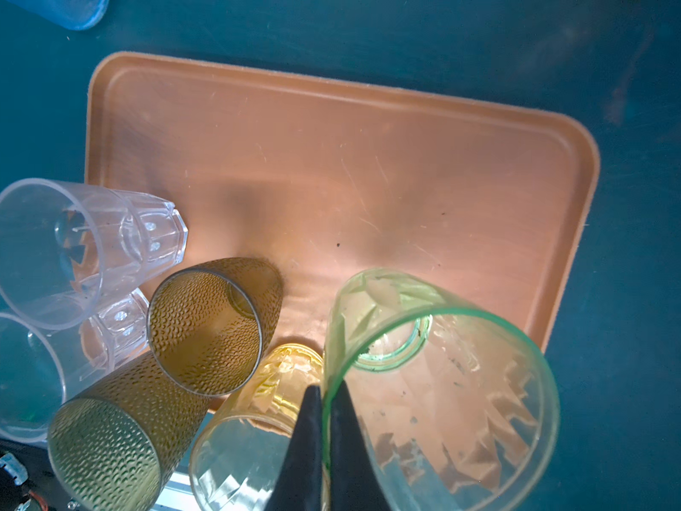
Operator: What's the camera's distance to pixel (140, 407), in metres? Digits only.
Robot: 0.161
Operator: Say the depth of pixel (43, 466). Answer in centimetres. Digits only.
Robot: 28.9
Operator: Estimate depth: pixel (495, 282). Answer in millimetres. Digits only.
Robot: 225
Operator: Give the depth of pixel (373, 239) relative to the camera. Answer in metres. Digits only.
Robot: 0.225
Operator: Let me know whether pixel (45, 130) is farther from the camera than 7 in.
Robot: Yes.
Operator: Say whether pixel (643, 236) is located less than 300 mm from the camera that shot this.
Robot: Yes.
